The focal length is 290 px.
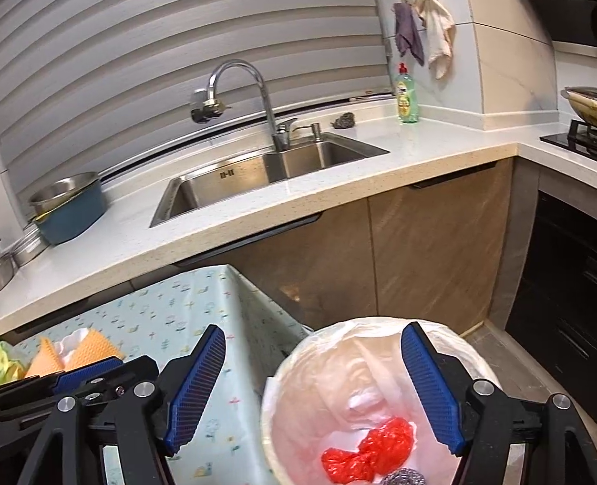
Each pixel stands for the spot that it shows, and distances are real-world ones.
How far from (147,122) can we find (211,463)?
1.053m

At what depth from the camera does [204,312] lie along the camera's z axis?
1.345 feet

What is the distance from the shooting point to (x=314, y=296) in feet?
2.180

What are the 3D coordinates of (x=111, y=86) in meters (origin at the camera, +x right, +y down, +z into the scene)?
(-0.673, -0.562, 0.795)

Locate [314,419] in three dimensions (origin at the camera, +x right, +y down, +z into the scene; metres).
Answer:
(0.020, 0.240, 0.350)

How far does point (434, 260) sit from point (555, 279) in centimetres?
41.8

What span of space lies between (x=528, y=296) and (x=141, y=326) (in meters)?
1.082

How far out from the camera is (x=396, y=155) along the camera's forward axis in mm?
633

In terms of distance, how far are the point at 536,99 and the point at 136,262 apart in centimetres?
136.0

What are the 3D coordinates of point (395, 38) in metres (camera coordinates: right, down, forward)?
(0.351, -0.774, 0.877)

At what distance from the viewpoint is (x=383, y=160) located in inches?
24.30

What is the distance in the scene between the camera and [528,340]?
79.2cm

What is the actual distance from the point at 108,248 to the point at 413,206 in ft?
2.254

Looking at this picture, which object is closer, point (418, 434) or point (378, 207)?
point (418, 434)

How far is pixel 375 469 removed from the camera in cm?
31.0

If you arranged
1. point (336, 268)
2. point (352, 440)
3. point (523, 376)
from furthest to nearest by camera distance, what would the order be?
point (523, 376) > point (336, 268) > point (352, 440)

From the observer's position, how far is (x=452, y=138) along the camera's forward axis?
707mm

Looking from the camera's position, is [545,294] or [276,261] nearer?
[276,261]

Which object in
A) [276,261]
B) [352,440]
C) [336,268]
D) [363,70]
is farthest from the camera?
[363,70]

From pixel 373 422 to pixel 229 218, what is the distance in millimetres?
425

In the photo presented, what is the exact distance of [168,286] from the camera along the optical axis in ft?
1.627

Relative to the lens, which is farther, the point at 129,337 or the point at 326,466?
the point at 129,337

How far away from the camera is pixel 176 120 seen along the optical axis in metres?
0.940
